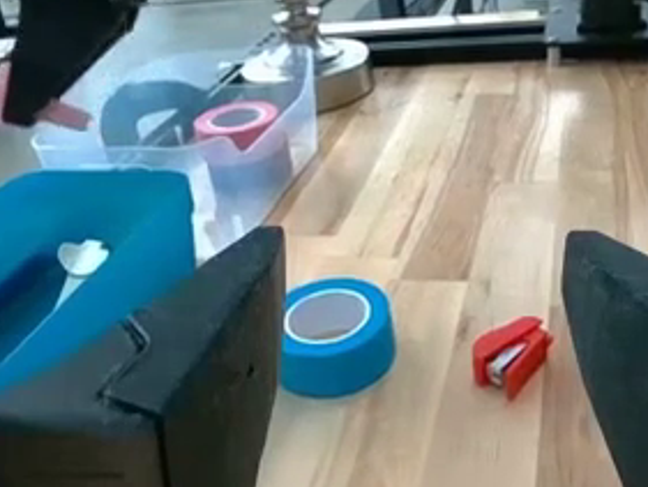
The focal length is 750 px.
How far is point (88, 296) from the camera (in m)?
0.343
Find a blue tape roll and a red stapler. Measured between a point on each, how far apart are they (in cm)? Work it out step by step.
Blue tape roll: pixel (337, 310), depth ≈ 38.0 cm
Red stapler: pixel (510, 349), depth ≈ 35.0 cm
Offset across the image ≈ 8.3 cm
Depth offset = 38.0 - 35.0 = 3.0 cm
Straight-line distance = √(offset across the image² + depth offset²) = √(8.3² + 3.0²) = 8.8 cm
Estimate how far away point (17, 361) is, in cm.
29.9
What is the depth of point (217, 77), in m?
0.732
